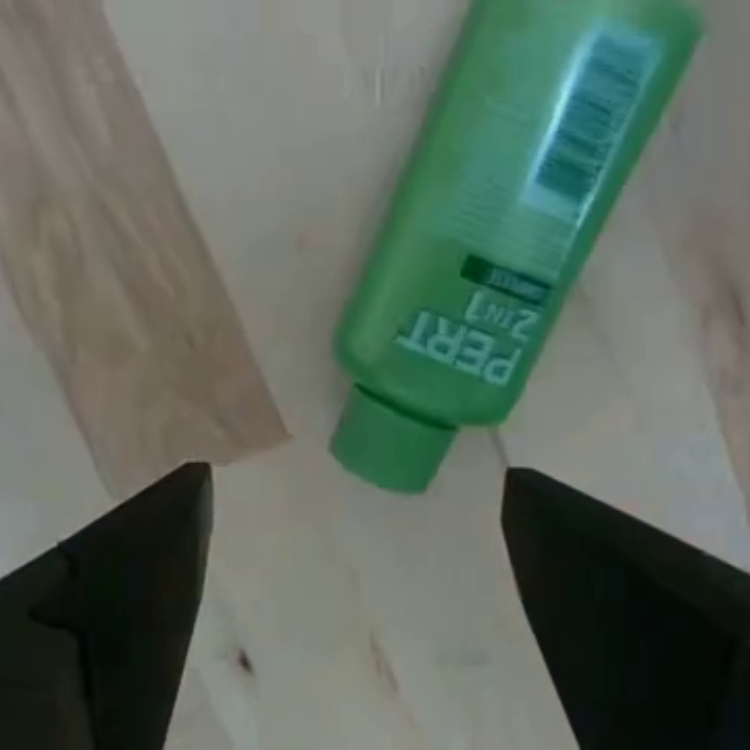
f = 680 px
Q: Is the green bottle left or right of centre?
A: right
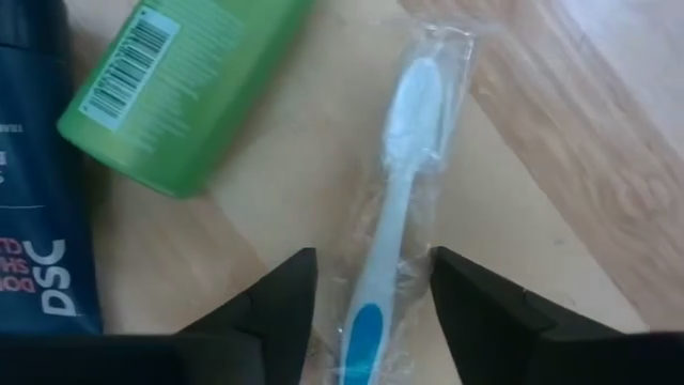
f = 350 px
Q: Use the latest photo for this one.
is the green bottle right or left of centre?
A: left
